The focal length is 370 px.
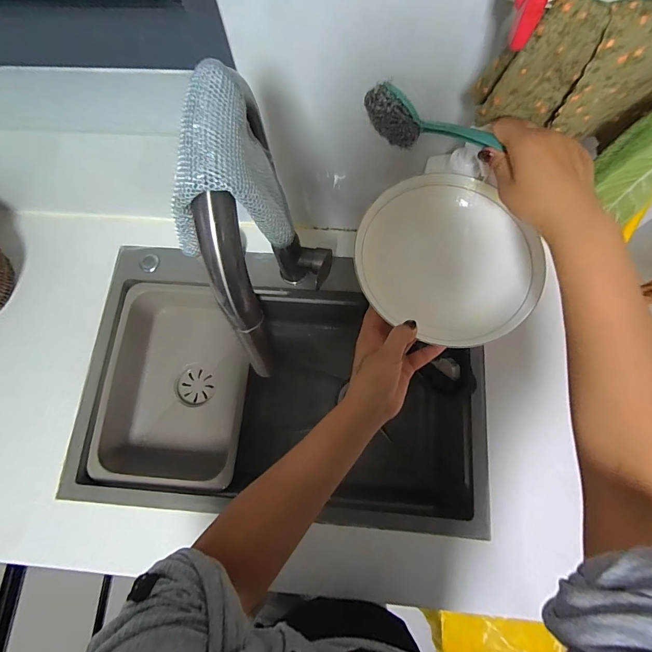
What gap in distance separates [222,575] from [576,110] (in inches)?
19.26

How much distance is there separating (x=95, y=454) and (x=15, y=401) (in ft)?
2.173

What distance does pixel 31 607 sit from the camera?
0.636 m

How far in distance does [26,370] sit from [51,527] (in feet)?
1.755

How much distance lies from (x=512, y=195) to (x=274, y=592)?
0.630m

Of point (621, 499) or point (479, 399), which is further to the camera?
point (479, 399)

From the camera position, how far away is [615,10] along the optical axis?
0.852 feet

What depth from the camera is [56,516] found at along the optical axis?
1197 mm

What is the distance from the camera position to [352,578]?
588 millimetres

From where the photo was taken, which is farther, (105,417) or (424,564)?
(105,417)

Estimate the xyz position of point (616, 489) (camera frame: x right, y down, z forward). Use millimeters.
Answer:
(198, 111, 250)

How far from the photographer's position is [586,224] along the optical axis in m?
0.287

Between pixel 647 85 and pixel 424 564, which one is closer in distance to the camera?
pixel 647 85

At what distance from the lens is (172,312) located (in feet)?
2.472

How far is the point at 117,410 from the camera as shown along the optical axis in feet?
2.166

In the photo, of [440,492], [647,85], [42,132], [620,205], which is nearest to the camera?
[647,85]

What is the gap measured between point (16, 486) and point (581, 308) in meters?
1.470

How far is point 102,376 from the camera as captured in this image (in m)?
0.635

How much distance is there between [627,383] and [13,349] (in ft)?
4.352

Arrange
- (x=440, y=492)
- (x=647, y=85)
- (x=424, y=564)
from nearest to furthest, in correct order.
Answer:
(x=647, y=85) → (x=424, y=564) → (x=440, y=492)

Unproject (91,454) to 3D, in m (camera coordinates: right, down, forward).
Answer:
(-0.386, 0.211, 0.605)

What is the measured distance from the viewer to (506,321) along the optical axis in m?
0.394

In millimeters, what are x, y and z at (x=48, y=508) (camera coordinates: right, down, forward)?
(-889, 584, 1178)
